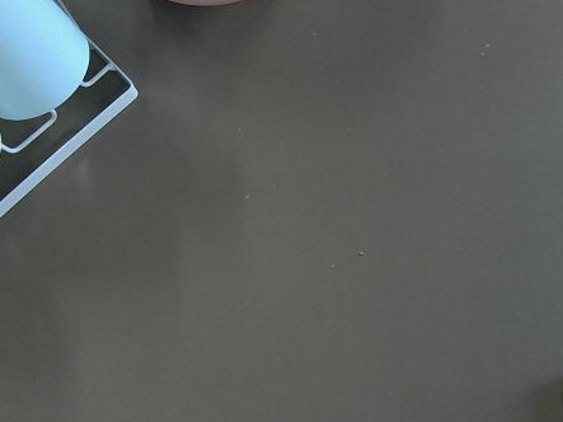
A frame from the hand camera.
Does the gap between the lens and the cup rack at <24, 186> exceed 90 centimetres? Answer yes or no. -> no
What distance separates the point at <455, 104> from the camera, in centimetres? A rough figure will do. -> 43 centimetres from the camera.
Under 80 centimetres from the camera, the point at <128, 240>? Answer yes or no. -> yes
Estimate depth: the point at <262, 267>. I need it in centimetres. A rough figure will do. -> About 40 centimetres from the camera.
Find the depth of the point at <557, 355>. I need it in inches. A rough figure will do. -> About 15 inches.
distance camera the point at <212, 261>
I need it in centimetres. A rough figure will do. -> Close to 40 centimetres.
